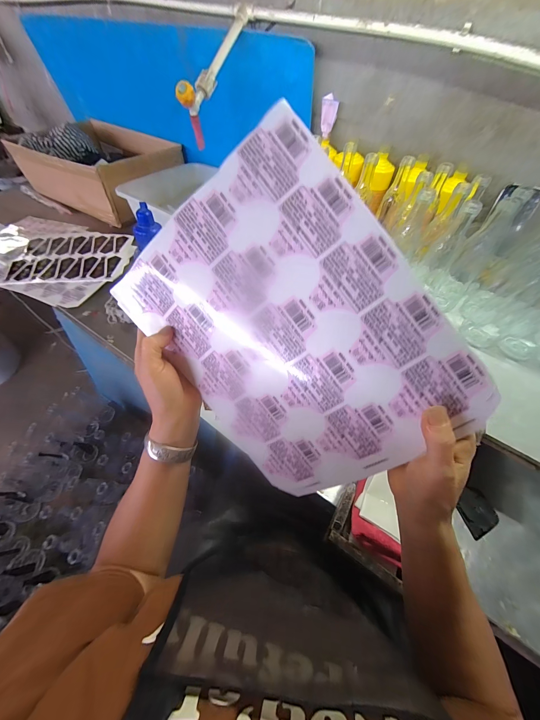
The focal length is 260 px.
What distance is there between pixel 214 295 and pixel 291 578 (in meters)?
0.331

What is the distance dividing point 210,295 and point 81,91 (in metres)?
1.611

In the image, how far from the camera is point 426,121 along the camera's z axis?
1.954 feet

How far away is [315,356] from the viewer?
0.238m

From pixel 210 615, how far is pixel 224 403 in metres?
0.182

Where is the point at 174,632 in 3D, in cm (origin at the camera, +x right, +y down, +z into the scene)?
(-7.2, 20.5, 19.7)

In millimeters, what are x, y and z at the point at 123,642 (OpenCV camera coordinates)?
(-103, 199, 185)

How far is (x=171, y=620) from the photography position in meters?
0.206

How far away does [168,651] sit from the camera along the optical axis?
0.602 feet

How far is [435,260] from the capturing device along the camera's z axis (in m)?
0.506

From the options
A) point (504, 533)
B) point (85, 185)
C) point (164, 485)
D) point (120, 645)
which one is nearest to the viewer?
point (120, 645)

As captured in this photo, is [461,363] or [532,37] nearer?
[461,363]

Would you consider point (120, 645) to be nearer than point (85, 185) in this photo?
Yes

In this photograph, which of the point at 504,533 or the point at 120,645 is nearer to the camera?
the point at 120,645

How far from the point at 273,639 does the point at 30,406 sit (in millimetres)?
1534

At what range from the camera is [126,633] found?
7.51 inches

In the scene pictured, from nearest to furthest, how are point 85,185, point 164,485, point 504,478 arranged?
point 164,485 → point 504,478 → point 85,185

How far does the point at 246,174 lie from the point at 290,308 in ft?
0.394

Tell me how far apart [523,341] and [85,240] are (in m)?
1.201

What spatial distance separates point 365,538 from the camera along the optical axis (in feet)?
1.205

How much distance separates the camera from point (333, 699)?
0.581ft

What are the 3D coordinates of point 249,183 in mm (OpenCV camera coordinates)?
(-17, -152, 225)

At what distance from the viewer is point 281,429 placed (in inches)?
10.90
